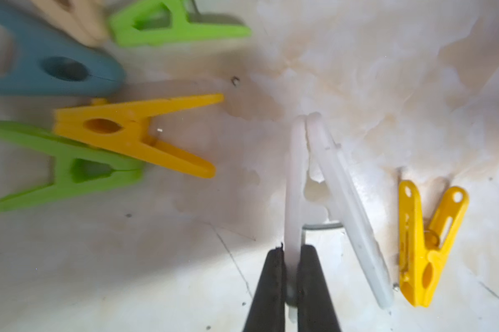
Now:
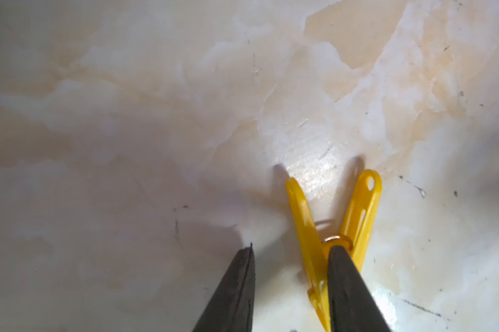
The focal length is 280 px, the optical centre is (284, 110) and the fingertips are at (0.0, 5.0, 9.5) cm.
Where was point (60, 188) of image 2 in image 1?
[271, 140]
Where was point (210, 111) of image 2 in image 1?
[368, 104]
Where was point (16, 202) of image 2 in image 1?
[247, 145]
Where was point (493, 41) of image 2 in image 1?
out of view
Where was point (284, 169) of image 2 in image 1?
[408, 156]
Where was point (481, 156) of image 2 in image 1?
out of view
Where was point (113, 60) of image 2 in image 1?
[317, 60]
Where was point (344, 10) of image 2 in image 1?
[467, 45]
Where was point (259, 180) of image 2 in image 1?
[391, 160]
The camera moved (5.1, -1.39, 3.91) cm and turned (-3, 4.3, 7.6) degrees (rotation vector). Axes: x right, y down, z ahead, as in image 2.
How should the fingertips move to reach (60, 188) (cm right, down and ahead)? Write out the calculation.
Same point in image 1: (271, 140)
Lens distortion: small
Without the rotation = (271, 140) rotated by (3, -4.3, -7.6) degrees = (253, 128)
Disparity in x = 253 - 60 = 193 px
Pixels from centre = 253 - 284 = -31 px
Depth = (focal length * move right - pixels from centre * move ahead) / disparity = (280 * 5.1 - (-31) * 3.91) / 193 = (1428 - (-121.21)) / 193 = 1549.21 / 193 = 8.0 cm
Right of the camera ~ -6.5 cm
Down from the camera ~ 2.1 cm
From the fingertips = (right, down, depth) - fingertips = (-6.5, 2.1, 8.0) - (0.0, 5.0, 9.5) = (-6.5, -2.9, -1.5) cm
Would the fingertips close on that exact spot? no
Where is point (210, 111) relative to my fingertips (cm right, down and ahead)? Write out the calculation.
Same point in image 1: (368, 104)
Lens distortion: small
Without the rotation = (368, 104) rotated by (3, -4.3, -7.6) degrees = (343, 80)
Disparity in x = 343 - 210 = 133 px
Pixels from centre = 343 - 284 = 59 px
Depth = (focal length * move right - pixels from centre * move ahead) / disparity = (280 * 5.1 - 59 * 3.91) / 133 = (1428 - 230.69) / 133 = 1197.31 / 133 = 9.0 cm
Right of the camera = (x - centre x) * depth / focal length = (210 - 284) * 9.0 / 280 = -2.4 cm
Down from the camera = (y - centre y) * depth / focal length = (111 - 110) * 9.0 / 280 = 0.0 cm
From the fingertips = (right, down, depth) - fingertips = (-2.4, 0.0, 9.0) - (0.0, 5.0, 9.5) = (-2.4, -5.0, -0.5) cm
Would the fingertips close on that exact spot? no
